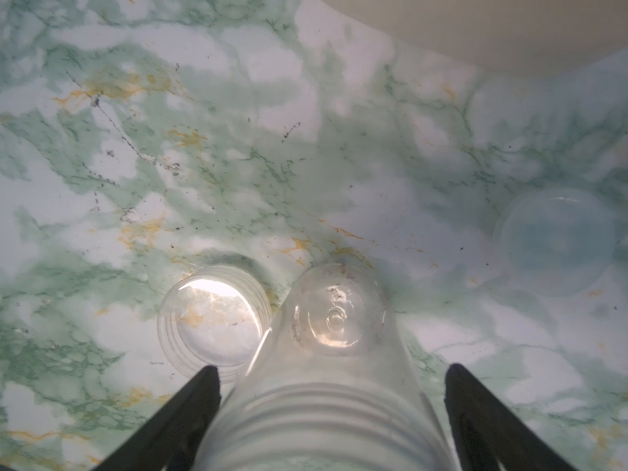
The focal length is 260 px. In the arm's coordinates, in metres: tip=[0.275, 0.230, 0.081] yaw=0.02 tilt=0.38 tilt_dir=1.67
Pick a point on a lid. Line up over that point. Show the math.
Lid: pixel (214, 314)
Where the gripper would land: (330, 305)
Offset right in the picture: about -0.076 m
Offset up in the picture: about -0.008 m
Picture right, in the arm's axes = (cos(yaw), sin(yaw)) = (cos(0.02), sin(0.02)) = (1.000, 0.020)
Picture up, in the arm's axes = (-sin(yaw), cos(yaw)) = (-0.020, 1.000)
Move = offset right * picture right + offset up * picture up = -0.076 * (1.000, 0.020) + (-0.008) * (-0.020, 1.000) = (-0.076, -0.010) m
New position = tip + move = (0.275, 0.230) + (-0.076, -0.010) = (0.199, 0.220) m
Length of the move = sqrt((-0.076)^2 + (-0.010)^2) = 0.077 m
Lined up to begin with (within 0.02 m)? 0.077 >= 0.02, so no
